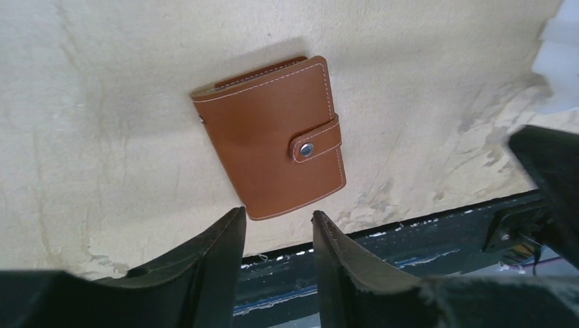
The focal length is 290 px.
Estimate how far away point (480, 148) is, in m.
0.275
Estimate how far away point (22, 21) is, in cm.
13.2
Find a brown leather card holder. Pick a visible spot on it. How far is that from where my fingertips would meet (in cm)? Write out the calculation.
Where the fingertips would meet: at (278, 214), depth ≈ 14.8 cm
Brown leather card holder: at (268, 115), depth ≈ 17.2 cm
Ahead = object depth - fingertip depth = 17.2 - 14.8 = 2.4 cm
Right of the fingertips ≈ -0.7 cm
Down from the fingertips ≈ -5.4 cm
Distance = sqrt(ahead^2 + right^2 + down^2) = sqrt(2.4^2 + (-0.7)^2 + (-5.4)^2) = 6.0 cm
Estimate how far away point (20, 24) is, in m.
0.132
